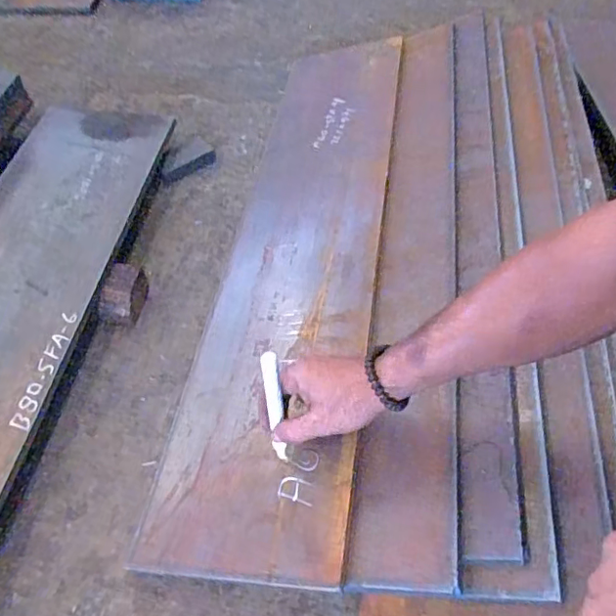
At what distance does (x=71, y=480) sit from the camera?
2.018 feet

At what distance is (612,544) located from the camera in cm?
26.5

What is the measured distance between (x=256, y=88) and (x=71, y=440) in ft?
2.41

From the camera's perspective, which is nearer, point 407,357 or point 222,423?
point 407,357

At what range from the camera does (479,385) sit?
556 millimetres

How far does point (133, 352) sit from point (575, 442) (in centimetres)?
52.1

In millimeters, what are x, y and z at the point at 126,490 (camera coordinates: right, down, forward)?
(-200, 201, 609)

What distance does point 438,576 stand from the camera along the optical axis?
462 millimetres

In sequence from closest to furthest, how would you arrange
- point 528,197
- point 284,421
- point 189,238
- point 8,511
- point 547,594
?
point 547,594, point 284,421, point 8,511, point 528,197, point 189,238

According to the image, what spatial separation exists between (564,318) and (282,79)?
0.87 metres

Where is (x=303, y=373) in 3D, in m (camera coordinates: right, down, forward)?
(-0.004, 0.058, 0.497)

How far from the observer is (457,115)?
85.0 centimetres

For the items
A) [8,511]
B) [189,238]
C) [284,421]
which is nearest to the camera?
[284,421]

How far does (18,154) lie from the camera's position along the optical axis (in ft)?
2.86

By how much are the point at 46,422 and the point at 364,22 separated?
1.11 metres

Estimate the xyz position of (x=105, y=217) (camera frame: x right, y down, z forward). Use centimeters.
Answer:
(-29.1, -13.0, 79.1)

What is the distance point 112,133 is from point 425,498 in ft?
2.40

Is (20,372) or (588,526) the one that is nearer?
(588,526)

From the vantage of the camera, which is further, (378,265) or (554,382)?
(378,265)

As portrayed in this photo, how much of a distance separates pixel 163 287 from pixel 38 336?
0.18 metres

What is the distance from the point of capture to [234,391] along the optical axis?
638 mm

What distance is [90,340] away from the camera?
2.308 ft

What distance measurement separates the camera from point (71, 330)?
2.204 feet
